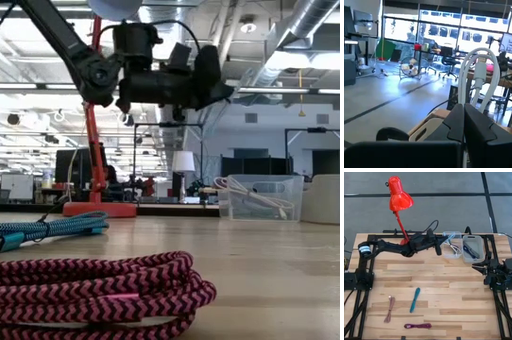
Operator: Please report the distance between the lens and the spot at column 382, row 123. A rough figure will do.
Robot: Its depth is about 7 ft.
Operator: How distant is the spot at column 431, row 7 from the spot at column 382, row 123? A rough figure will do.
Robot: Approximately 12 ft.
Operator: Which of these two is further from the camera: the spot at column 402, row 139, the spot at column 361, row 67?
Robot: I'd go with the spot at column 361, row 67.
